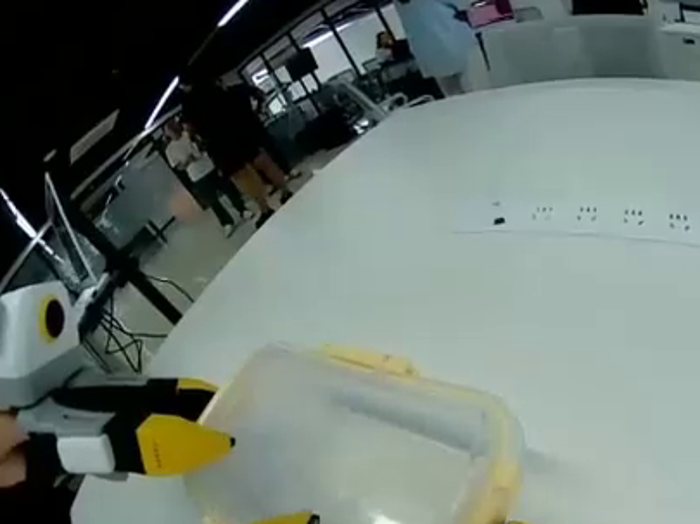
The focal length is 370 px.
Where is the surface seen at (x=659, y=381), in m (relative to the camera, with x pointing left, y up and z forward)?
(-0.166, -0.055, 0.136)

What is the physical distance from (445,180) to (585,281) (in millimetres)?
267

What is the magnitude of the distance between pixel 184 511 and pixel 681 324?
41.2 centimetres

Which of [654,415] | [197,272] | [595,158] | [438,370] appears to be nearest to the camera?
[654,415]

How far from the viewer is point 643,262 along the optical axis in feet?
0.66

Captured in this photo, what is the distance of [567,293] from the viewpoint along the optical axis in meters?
0.22

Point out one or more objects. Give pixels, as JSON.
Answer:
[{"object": "yellow latch", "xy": [360, 362]}]

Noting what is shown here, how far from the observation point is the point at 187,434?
0.15 m

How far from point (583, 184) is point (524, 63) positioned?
2.69 m

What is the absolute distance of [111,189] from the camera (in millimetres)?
4466

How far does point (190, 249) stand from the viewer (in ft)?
13.31

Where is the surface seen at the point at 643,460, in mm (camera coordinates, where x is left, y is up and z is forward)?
(-140, -88, 112)

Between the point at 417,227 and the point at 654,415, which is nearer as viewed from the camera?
the point at 654,415

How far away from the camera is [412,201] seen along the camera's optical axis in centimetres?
45.3

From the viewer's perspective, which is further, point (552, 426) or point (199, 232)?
point (199, 232)

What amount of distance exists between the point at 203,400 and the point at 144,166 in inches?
222.66

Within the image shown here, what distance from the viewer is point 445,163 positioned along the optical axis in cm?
50.7

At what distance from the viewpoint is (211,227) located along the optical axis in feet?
14.16
